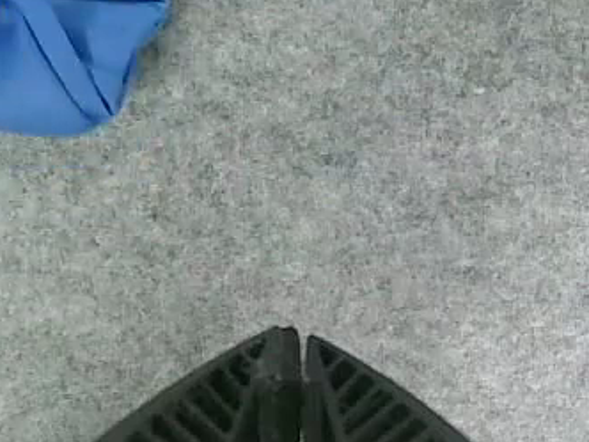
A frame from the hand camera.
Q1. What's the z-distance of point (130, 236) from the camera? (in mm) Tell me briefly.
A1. Point (130, 236) sits about 253 mm away.

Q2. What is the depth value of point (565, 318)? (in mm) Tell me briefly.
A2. About 271 mm from the camera.

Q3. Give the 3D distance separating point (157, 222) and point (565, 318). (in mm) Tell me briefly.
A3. roughly 141 mm

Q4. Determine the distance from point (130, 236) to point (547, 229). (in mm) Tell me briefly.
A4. 136 mm or so.

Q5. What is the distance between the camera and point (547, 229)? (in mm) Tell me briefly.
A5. Around 265 mm.

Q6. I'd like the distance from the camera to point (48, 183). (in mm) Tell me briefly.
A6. Roughly 248 mm from the viewpoint.

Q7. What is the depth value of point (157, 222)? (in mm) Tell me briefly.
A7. I'd say 253 mm.

